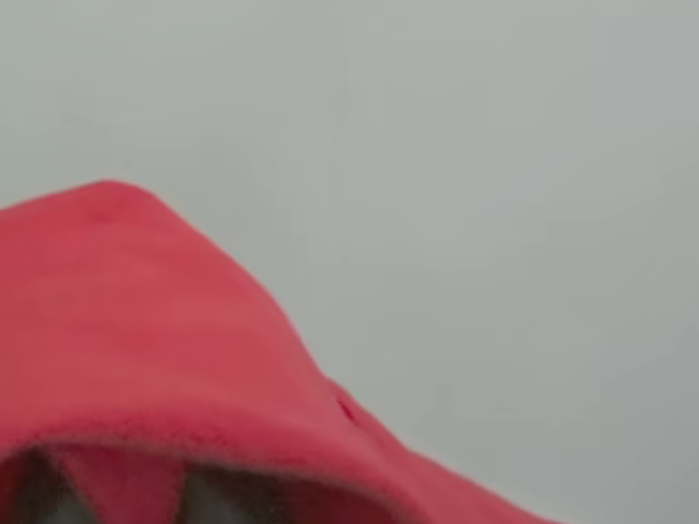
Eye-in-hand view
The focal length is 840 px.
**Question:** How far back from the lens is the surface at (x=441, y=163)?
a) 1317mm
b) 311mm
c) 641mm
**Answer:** c

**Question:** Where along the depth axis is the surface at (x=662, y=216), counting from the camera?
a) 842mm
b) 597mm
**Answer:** b

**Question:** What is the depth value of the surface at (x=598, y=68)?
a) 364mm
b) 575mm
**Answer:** b

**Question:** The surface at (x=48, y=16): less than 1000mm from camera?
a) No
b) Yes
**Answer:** b

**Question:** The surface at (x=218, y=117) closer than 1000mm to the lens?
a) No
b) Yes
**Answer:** b

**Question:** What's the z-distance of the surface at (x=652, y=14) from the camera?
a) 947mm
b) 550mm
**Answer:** b

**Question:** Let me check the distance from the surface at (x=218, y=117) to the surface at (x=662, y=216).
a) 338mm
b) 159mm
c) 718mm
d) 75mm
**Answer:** a

